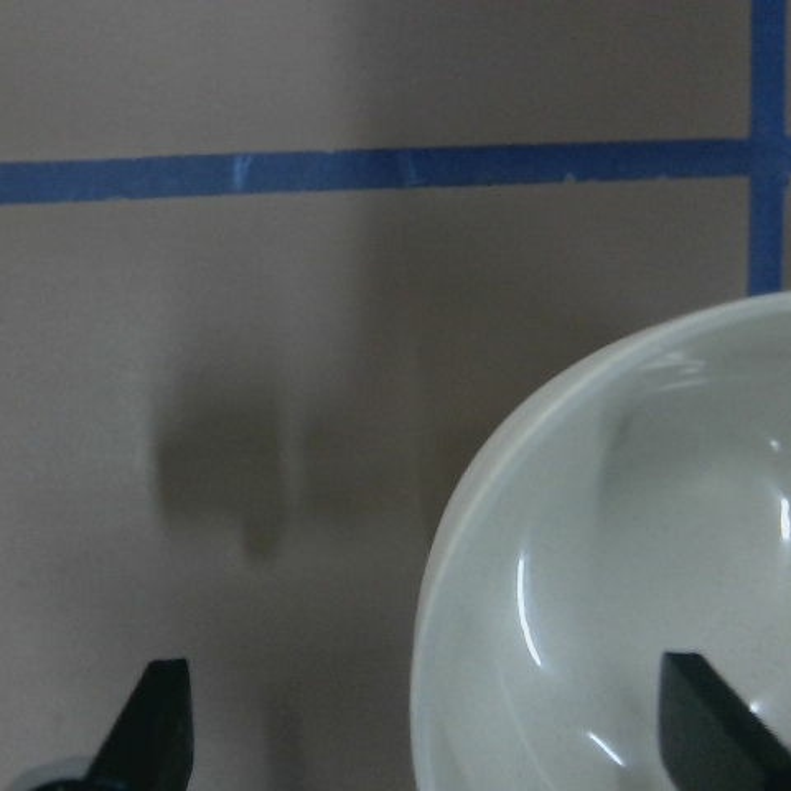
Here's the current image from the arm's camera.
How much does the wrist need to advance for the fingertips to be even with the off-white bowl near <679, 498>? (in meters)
0.047
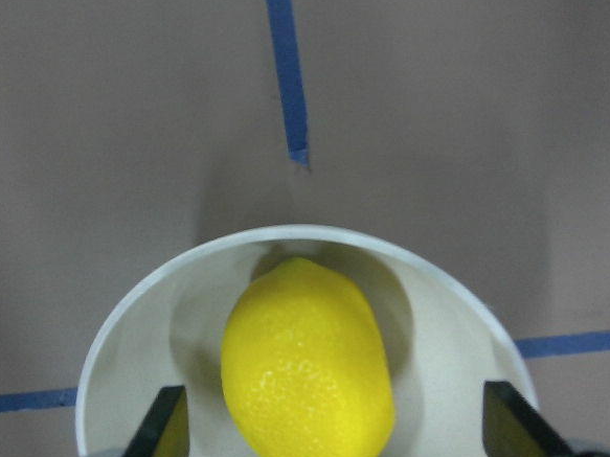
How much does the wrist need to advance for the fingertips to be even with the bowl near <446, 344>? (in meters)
0.043
